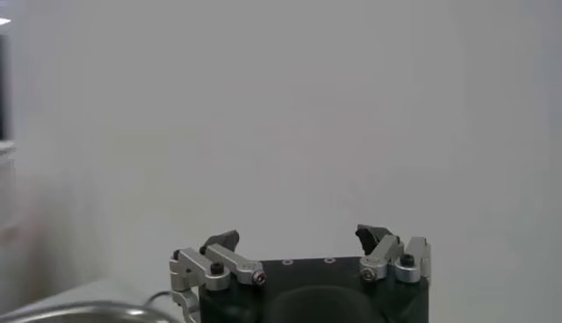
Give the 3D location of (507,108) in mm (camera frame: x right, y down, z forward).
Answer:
(232, -59, 299)

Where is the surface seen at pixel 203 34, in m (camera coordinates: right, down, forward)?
(-0.136, -0.218, 0.485)

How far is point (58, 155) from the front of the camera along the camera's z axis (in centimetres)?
78.4

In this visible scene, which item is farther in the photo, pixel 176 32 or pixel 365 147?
pixel 176 32

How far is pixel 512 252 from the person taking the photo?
0.31 metres

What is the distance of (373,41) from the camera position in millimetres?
352

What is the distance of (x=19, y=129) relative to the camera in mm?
882

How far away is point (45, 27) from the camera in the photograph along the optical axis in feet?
2.46

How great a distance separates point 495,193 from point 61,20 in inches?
37.23

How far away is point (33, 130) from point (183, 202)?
629 mm

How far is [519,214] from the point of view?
306 mm

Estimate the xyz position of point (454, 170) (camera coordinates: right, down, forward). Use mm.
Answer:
(194, 7, 330)

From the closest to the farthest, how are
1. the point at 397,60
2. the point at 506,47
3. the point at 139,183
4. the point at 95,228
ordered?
the point at 506,47, the point at 397,60, the point at 139,183, the point at 95,228

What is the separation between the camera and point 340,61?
37.5 cm

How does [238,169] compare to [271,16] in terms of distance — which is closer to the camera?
[271,16]

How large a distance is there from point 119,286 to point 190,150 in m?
0.41

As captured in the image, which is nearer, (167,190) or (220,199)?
(220,199)

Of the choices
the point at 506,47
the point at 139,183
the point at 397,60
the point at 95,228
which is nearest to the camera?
the point at 506,47

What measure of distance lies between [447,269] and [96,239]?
2.494 feet

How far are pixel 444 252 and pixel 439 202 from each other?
0.199ft

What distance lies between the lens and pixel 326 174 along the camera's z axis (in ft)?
1.32

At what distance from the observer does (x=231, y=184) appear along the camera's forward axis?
0.49 meters

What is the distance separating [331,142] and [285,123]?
7.5cm
